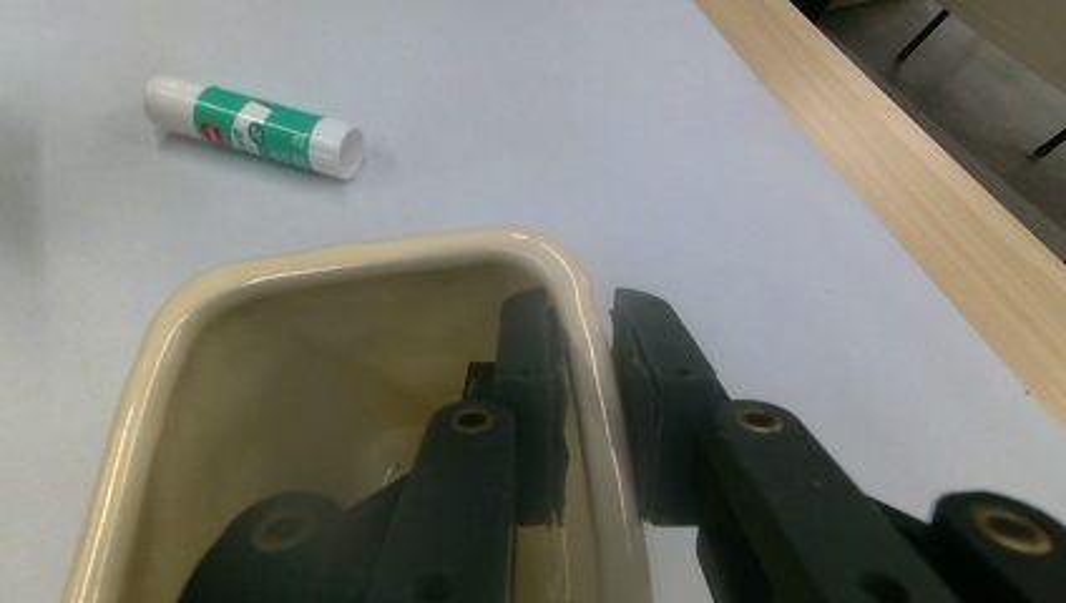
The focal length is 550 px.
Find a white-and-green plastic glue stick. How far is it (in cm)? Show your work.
Pixel: (307, 141)
Opposite edges: (144, 95), (359, 155)
Apparent size = √((359 - 144)² + (155 - 95)²) = 223 px
Real size ≈ 10.0 cm
Depth = focal length × real size / apparent size = 550 × 10.0 / 223 = 24.7 cm
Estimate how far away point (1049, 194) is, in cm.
122.8
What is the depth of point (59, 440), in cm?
18.7
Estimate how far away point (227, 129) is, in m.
0.242
